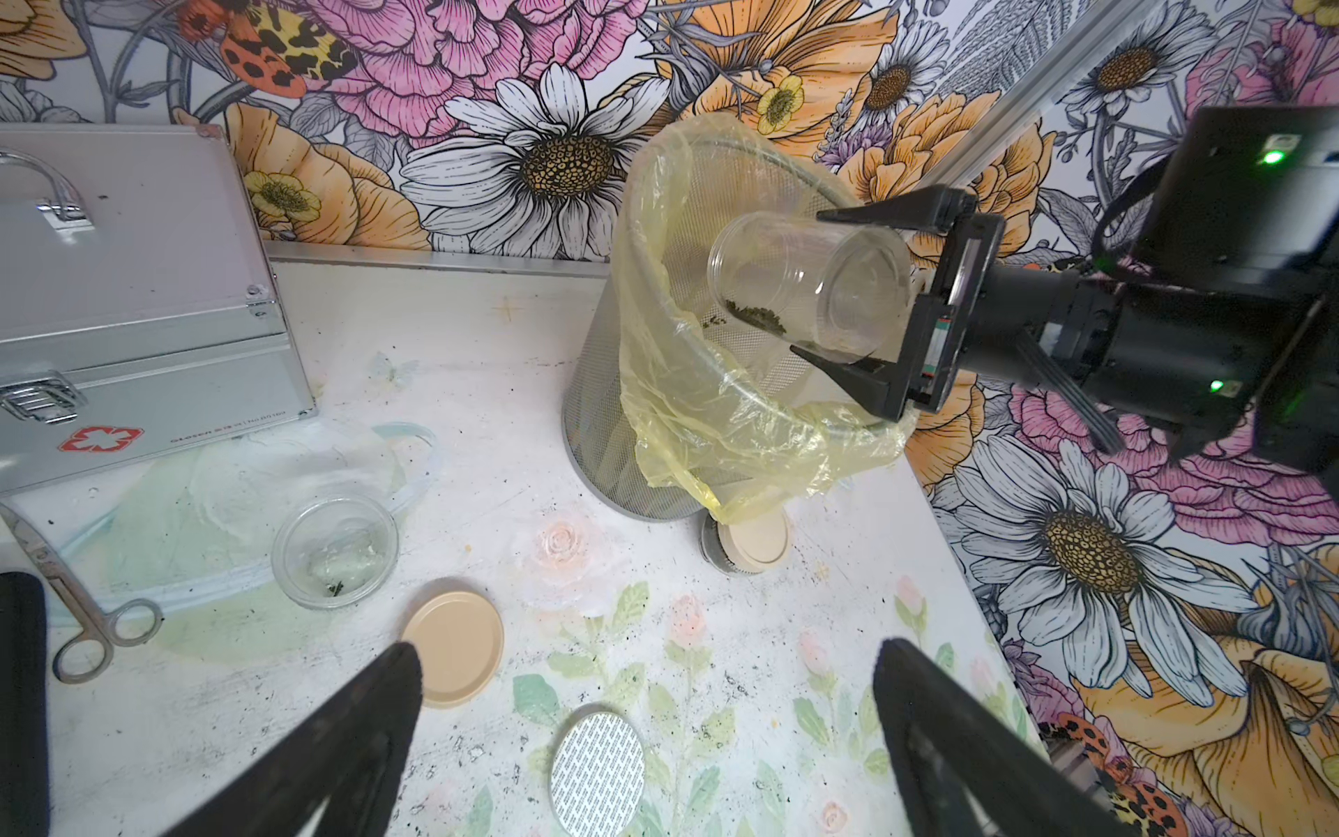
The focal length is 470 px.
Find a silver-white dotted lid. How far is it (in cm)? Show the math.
Location: (598, 771)
Edge pixels: (549, 770), (644, 770)
Size in the image = 644 - 549 = 95 px
True size ≈ 8.0 cm
Depth = focal length * true size / size in the image = 470 * 8.0 / 95 = 39.6 cm
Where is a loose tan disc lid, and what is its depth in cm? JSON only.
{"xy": [452, 649], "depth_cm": 38.4}
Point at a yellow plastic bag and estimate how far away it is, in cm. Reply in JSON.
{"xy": [724, 434], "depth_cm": 27.6}
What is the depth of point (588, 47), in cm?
43.5
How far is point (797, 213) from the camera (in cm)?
41.6
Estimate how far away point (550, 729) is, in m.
0.39
